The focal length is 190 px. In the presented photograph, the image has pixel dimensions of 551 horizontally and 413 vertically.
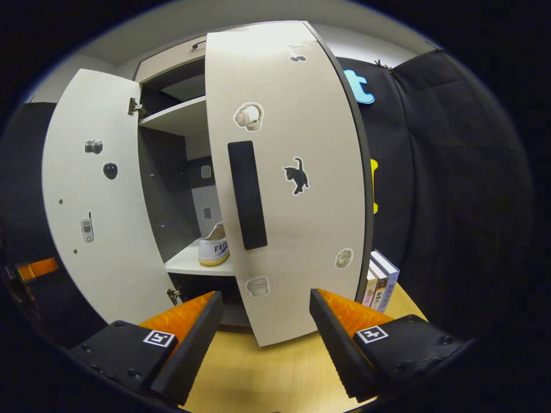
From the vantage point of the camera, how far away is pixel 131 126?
0.968 ft

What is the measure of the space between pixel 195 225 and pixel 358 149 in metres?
0.58

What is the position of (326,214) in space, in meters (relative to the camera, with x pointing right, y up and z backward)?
(0.087, -0.016, -0.303)

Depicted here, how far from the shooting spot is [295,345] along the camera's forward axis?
0.40 meters

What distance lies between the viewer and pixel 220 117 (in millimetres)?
233

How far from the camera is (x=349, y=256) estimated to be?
33.2cm

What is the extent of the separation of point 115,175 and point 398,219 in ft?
3.83

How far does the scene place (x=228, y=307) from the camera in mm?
471

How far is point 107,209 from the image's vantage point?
0.24 meters

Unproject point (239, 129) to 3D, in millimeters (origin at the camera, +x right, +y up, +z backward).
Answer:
(-52, 130, -244)

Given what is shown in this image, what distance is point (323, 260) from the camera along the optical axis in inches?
12.53

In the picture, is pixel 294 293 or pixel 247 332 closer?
pixel 294 293

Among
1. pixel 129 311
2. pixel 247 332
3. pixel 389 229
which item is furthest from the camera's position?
pixel 389 229

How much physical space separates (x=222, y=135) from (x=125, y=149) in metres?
0.27

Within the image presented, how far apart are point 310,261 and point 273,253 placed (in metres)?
0.07

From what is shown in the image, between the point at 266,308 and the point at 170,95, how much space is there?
78.6 cm

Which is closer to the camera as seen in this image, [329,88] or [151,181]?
[329,88]

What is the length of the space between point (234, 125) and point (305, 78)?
0.580 feet

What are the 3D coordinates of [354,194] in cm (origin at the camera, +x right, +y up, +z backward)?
(14.4, 2.5, -30.8)

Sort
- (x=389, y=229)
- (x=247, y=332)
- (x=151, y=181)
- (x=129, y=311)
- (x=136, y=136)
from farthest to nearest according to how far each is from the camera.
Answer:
(x=389, y=229)
(x=247, y=332)
(x=151, y=181)
(x=136, y=136)
(x=129, y=311)

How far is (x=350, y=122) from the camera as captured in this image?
11.13 inches

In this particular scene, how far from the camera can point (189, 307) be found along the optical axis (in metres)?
0.10

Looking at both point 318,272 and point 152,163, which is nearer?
point 318,272
